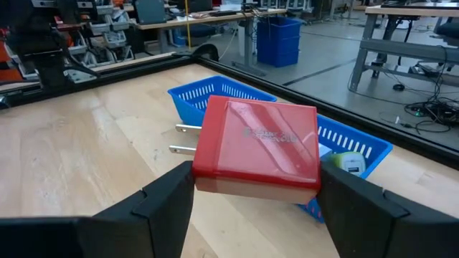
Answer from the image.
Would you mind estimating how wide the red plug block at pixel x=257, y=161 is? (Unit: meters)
0.052
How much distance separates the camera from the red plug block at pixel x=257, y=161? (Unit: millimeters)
96
